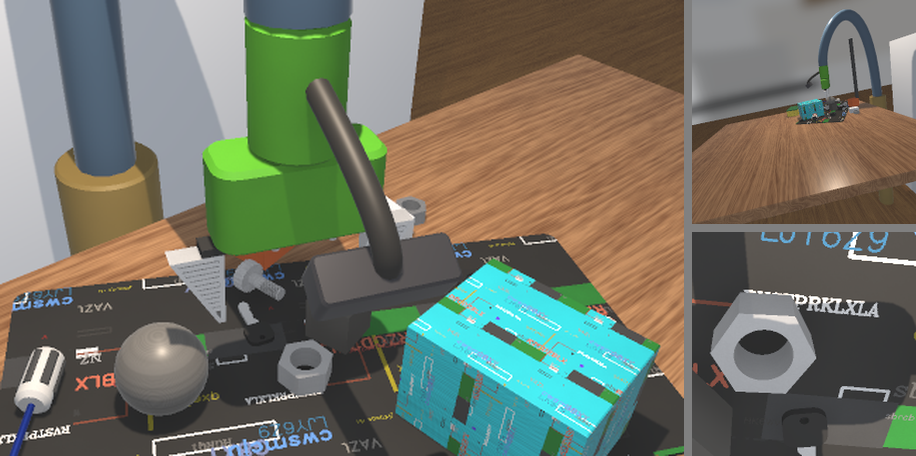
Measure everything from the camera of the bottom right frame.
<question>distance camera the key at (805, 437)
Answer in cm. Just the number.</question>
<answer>18.9</answer>
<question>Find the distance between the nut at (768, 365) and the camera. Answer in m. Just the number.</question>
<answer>0.163</answer>
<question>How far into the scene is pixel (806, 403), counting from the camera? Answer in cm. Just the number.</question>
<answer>18.4</answer>
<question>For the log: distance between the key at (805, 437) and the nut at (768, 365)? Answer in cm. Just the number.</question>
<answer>4.4</answer>
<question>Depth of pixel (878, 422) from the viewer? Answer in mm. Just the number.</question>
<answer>193</answer>
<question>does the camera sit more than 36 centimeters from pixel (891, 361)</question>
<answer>No.</answer>
